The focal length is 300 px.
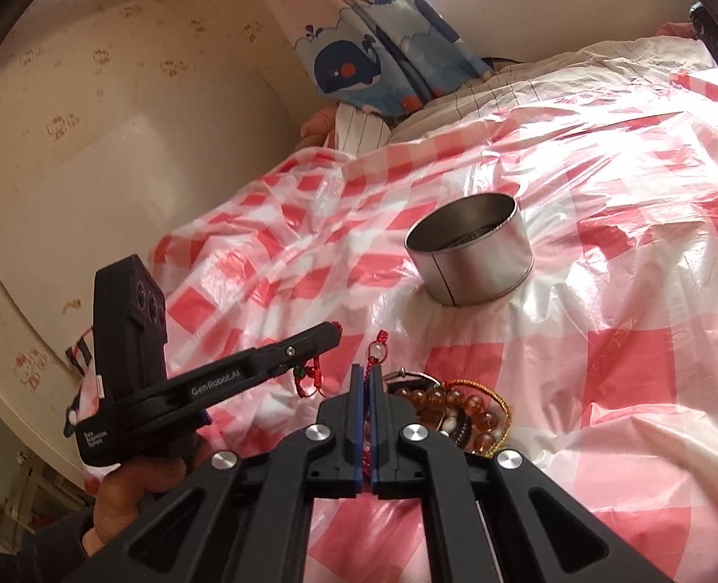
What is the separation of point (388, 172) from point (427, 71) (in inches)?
19.87

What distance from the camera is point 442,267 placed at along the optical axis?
0.669 feet

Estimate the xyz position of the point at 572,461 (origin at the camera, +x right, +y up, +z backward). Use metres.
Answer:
(0.096, -0.076, -0.092)

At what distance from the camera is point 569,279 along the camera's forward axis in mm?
160

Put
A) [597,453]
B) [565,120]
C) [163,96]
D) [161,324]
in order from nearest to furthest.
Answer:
[597,453], [161,324], [565,120], [163,96]

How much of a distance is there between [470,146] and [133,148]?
3.265 feet

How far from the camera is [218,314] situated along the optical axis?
39.7 centimetres

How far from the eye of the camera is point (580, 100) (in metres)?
0.342

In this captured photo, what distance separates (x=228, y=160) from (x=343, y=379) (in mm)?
1069

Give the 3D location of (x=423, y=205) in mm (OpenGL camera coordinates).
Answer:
(84, 112, -371)

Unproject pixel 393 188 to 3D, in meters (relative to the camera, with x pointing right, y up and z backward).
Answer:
(0.056, 0.169, -0.470)

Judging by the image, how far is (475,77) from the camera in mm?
716

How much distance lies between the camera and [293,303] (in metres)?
0.361

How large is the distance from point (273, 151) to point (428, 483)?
1.304 m

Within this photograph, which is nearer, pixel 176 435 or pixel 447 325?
pixel 176 435

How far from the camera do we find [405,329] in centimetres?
22.8

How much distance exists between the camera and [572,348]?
13.1 cm

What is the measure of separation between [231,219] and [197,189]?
553 mm

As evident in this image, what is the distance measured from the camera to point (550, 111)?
37.0cm

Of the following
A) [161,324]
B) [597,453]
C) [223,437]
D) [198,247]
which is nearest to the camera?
[597,453]

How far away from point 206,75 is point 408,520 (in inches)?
56.63

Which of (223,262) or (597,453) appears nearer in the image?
(597,453)

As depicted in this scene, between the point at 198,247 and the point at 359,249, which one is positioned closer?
the point at 359,249
